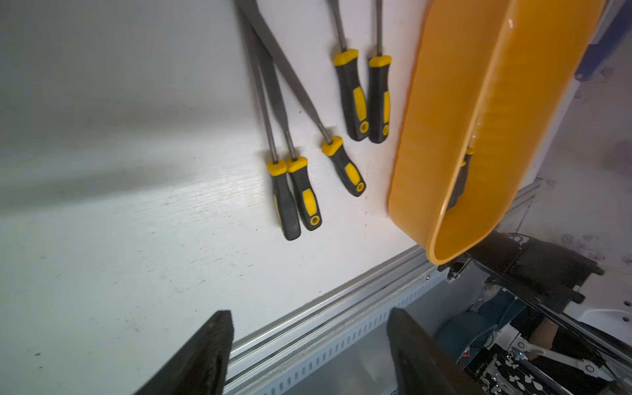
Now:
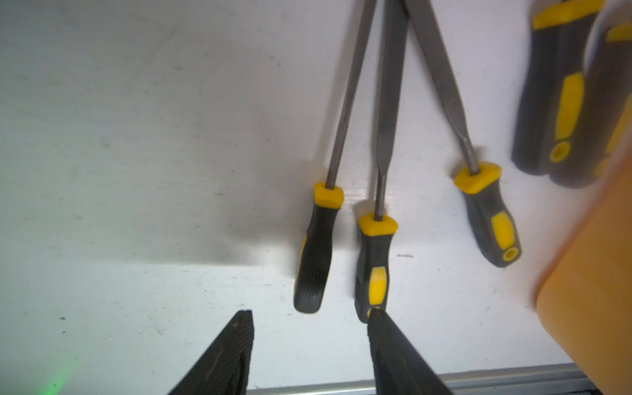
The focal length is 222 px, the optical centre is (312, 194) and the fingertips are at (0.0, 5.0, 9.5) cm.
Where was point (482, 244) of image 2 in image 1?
[346, 185]
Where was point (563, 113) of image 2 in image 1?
[358, 107]
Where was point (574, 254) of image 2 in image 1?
[394, 178]
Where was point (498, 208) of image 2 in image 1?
[347, 162]
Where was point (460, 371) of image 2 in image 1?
[365, 271]
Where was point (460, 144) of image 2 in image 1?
[318, 127]
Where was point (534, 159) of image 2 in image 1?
[355, 133]
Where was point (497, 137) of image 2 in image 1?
[336, 123]
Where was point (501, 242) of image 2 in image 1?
[353, 181]
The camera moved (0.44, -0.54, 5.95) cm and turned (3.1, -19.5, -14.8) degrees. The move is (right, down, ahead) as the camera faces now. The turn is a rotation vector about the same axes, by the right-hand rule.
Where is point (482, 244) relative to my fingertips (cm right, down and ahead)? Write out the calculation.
Same point in image 1: (346, 185)
Lens distortion: small
Without the rotation = (346, 185) rotated by (-3.1, 19.5, 14.8) degrees = (430, 217)
Shift in x = 430 - 482 = -52 px
Pixels from centre = 430 - 312 = 118 px
Depth = (focal length * move right - pixels from centre * move ahead) / shift = (222 * 0.44 - 118 * 5.95) / (-52) = (97.68 - 702.1) / (-52) = -604.42 / (-52) = 11.6 cm
Right of the camera = (x - centre x) * depth / focal length = (482 - 312) * 11.6 / 222 = 8.9 cm
Down from the camera = (y - centre y) * depth / focal length = (244 - 194) * 11.6 / 222 = 2.6 cm
Offset = (right, down, depth) - fingertips = (8.9, 2.6, 11.6) - (0.0, 5.0, 9.5) = (8.9, -2.4, 2.1) cm
Would closing now pinch that exact spot? no
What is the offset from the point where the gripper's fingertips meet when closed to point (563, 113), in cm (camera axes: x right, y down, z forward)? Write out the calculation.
Same point in image 1: (358, 107)
Lens distortion: small
Without the rotation = (358, 107) rotated by (-3.1, 19.5, 14.8) degrees = (468, 135)
Shift in x = 468 - 563 = -95 px
Pixels from centre = 468 - 312 = 156 px
Depth = (focal length * move right - pixels from centre * move ahead) / shift = (222 * 0.44 - 156 * 5.95) / (-95) = (97.68 - 928.2) / (-95) = -830.52 / (-95) = 8.7 cm
Right of the camera: about 9.9 cm
Down from the camera: about -3.0 cm
Offset = (right, down, depth) - fingertips = (9.9, -3.0, 8.7) - (0.0, 5.0, 9.5) = (9.9, -8.0, -0.8) cm
Would closing now pinch that exact spot? no
